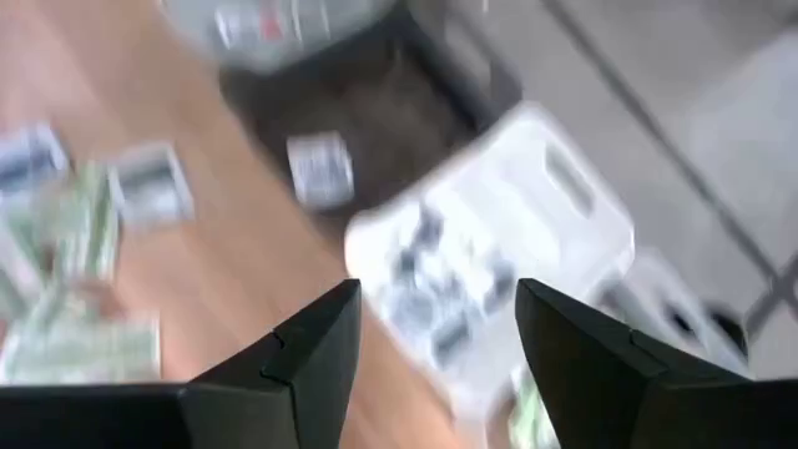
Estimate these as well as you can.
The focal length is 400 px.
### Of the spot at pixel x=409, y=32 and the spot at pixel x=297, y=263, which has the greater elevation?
the spot at pixel x=409, y=32

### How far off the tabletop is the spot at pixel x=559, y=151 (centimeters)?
roughly 7.1 cm

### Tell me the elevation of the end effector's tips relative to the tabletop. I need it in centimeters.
roughly 21.9 cm

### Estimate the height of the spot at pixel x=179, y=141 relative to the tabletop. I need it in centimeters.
roughly 0.0 cm

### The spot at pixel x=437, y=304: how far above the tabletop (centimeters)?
roughly 2.0 cm

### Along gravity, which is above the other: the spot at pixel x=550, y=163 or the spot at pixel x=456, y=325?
the spot at pixel x=550, y=163

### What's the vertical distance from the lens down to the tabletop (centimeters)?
roughly 32.3 cm

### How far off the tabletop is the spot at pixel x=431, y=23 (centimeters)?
roughly 5.4 cm

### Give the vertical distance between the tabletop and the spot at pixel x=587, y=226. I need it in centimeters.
roughly 4.9 cm

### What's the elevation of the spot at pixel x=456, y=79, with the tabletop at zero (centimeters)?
roughly 3.3 cm

